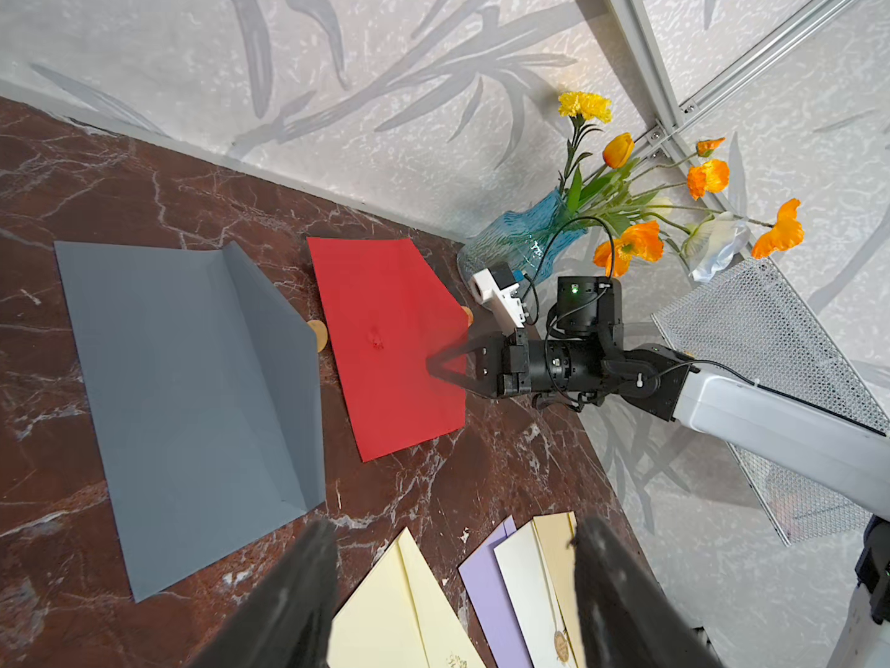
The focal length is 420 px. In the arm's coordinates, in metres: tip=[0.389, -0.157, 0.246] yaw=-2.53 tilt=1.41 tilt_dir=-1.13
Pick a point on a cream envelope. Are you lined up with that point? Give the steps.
Cream envelope: at (398, 634)
Going straight down, the gripper lands: below the picture
Error right in the picture ≈ 0.170 m
Error up in the picture ≈ 0.049 m
Picture right, in the arm's axes = (cos(yaw), sin(yaw)) = (cos(-2.53), sin(-2.53)) = (-0.819, -0.574)
Picture up, in the arm's axes = (-sin(yaw), cos(yaw)) = (0.574, -0.819)
Move = error right · picture right + error up · picture up = 0.170 · (-0.819, -0.574) + 0.049 · (0.574, -0.819) = (-0.111, -0.138) m
Target = tip + move = (0.389, -0.157) + (-0.111, -0.138) = (0.278, -0.295) m
Distance to move = √((-0.111)² + (-0.138)²) = 0.177 m
Lined up (within 0.02 m)? 0.177 ≥ 0.02, so no
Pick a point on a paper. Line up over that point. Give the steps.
Paper: at (196, 344)
Going straight down, the gripper lands: below the picture
Error right in the picture ≈ -0.052 m
Error up in the picture ≈ 0.182 m
Picture right, in the arm's axes = (cos(yaw), sin(yaw)) = (cos(-2.53), sin(-2.53)) = (-0.819, -0.574)
Picture up, in the arm's axes = (-sin(yaw), cos(yaw)) = (0.574, -0.819)
Move = error right · picture right + error up · picture up = -0.052 · (-0.819, -0.574) + 0.182 · (0.574, -0.819) = (0.147, -0.119) m
Target = tip + move = (0.389, -0.157) + (0.147, -0.119) = (0.536, -0.276) m
Distance to move = √(0.147² + (-0.119)²) = 0.189 m
Lined up before moving (within 0.02 m)? 0.189 ≥ 0.02, so no
